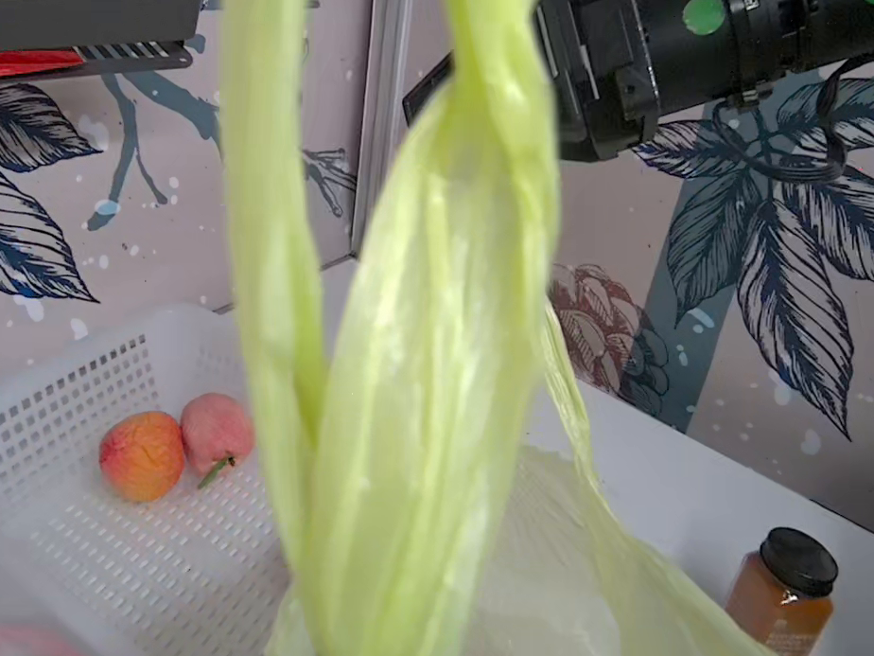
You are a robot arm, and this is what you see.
Shifting the orange spice bottle seen at <782, 606> which way, right or left in the camera view, would widen the horizontal gap between it and the peach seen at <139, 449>?
Right
If the peach and the orange spice bottle seen at <782, 606> traded places in a tray, with the peach moving to where the orange spice bottle seen at <782, 606> is, which way in the image would the peach move, left or right?
Right
If a hand at the photo's centre retreats from the white basket seen at <165, 578>, does it go right or left?
Right
Suppose the picture is drawn on a screen starting at its top row. Which shows up first, the orange spice bottle seen at <782, 606> or the peach?
The peach
